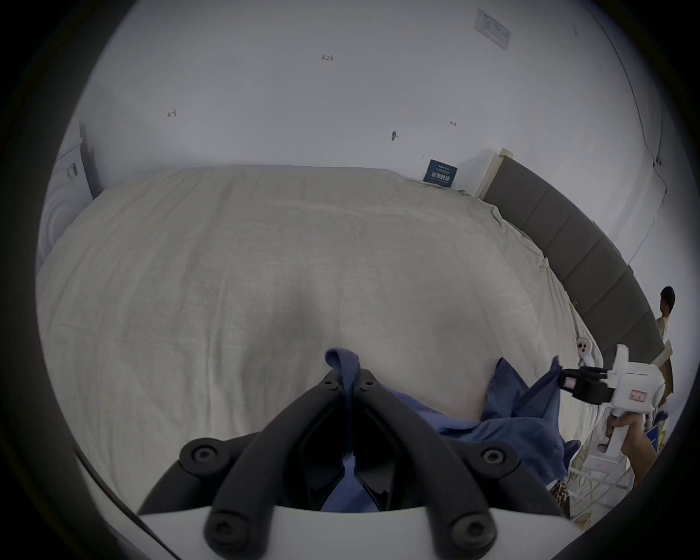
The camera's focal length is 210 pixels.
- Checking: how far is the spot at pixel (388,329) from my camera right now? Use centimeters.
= 31.0
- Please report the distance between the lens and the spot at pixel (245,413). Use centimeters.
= 19.0
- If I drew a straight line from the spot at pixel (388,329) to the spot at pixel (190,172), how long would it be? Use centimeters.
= 88.2
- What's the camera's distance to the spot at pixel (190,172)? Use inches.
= 22.4
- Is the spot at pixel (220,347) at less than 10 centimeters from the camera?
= no
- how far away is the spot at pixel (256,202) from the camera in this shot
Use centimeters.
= 47.2
